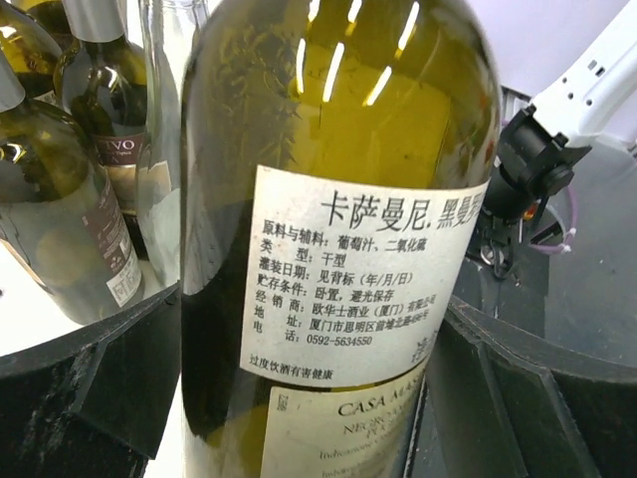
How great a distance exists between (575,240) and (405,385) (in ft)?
1.799

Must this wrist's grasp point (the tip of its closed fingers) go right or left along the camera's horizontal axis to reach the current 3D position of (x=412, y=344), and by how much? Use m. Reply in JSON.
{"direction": "right", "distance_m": 0.027}

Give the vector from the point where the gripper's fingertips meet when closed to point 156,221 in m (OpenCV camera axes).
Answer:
(-0.109, -0.034, 0.124)

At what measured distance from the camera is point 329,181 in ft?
0.223

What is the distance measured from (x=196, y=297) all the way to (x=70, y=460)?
0.130ft

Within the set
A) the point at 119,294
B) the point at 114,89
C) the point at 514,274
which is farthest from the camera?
the point at 514,274

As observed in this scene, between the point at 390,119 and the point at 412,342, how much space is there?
50 mm

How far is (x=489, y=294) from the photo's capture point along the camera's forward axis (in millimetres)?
458

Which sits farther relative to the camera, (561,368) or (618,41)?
(618,41)

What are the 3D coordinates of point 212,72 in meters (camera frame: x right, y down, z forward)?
(-0.020, -0.032, 0.073)

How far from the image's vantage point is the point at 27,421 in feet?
0.214

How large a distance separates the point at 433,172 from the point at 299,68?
0.100 ft

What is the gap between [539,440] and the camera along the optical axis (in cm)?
6.6

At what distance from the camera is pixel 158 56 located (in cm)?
18.2

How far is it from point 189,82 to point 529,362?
0.287 ft

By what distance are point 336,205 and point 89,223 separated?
23.0 centimetres

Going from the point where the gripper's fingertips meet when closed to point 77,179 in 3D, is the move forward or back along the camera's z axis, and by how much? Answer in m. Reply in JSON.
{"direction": "forward", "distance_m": 0.073}

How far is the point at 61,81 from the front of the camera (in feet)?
0.809

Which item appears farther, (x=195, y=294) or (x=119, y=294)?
(x=119, y=294)

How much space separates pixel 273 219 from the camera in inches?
2.82

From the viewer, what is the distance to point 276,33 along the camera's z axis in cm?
6.7

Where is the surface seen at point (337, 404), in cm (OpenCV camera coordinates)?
(0.4, 3.6, 8.8)

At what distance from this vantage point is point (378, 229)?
0.235 feet

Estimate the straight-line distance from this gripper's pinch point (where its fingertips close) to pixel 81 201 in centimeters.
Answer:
16.4

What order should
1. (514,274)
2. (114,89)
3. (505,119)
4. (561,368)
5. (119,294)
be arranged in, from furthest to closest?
(505,119) > (514,274) > (119,294) > (114,89) > (561,368)

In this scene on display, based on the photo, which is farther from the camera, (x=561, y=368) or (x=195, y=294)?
(x=195, y=294)

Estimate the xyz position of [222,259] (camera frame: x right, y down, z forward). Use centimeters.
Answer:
(-2.0, 0.3, 8.0)
